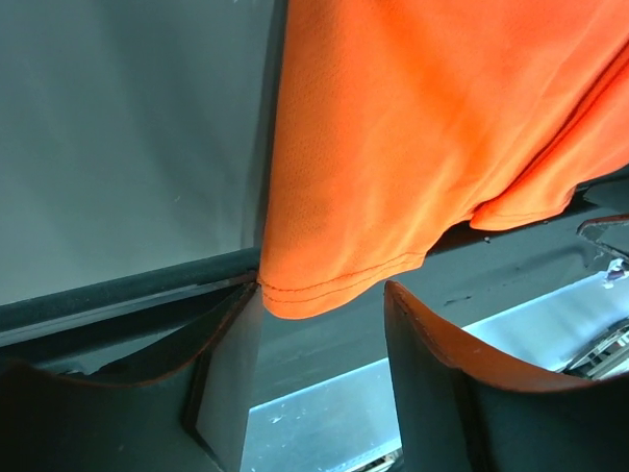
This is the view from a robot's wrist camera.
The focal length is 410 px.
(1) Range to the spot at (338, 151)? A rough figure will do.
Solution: 130 millimeters
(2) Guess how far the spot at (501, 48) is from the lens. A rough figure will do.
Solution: 124 millimeters
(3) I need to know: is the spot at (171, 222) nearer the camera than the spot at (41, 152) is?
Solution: No
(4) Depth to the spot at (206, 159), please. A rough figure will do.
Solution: 125 millimeters
